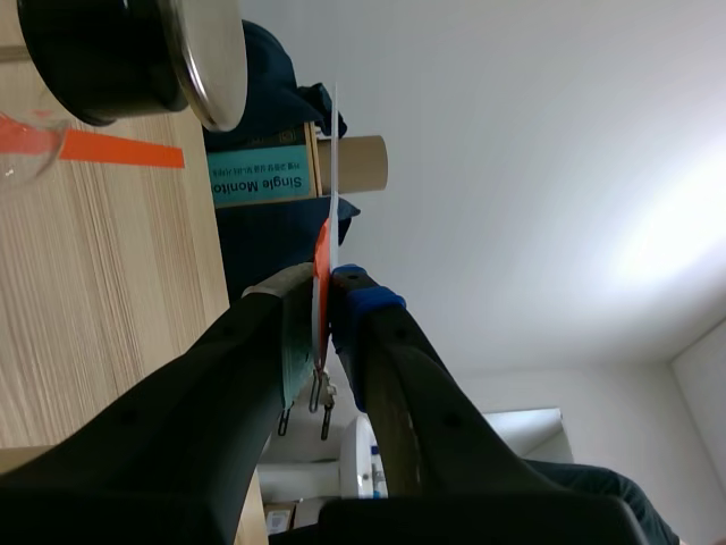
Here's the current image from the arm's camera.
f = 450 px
closer to viewer pixel x=420, y=251 vs pixel x=47, y=41 - Pixel x=47, y=41
pixel x=217, y=84 z distance from camera - 0.1 m
estimated depth of pixel x=555, y=184 - 1.3 m
pixel x=430, y=226 distance to camera - 1.5 m
